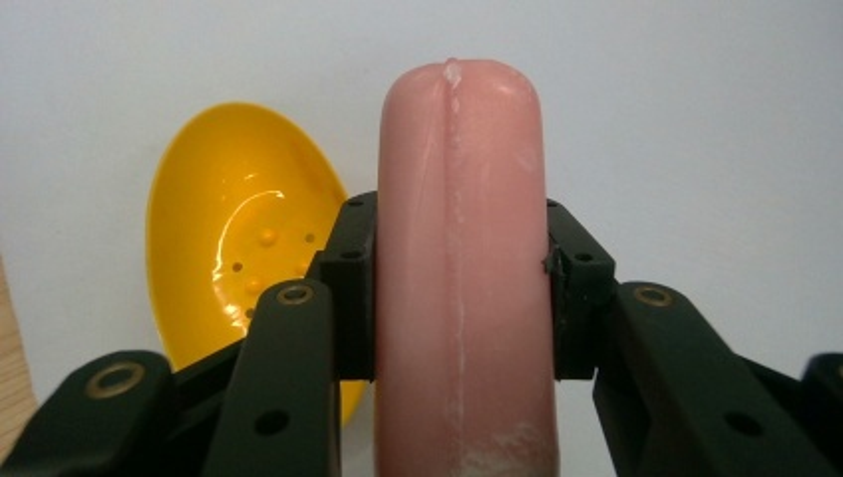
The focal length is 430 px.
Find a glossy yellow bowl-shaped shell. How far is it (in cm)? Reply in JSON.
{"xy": [239, 247], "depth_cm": 17.8}
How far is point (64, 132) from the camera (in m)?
0.213
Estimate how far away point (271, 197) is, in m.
0.181
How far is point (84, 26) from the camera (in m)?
0.232
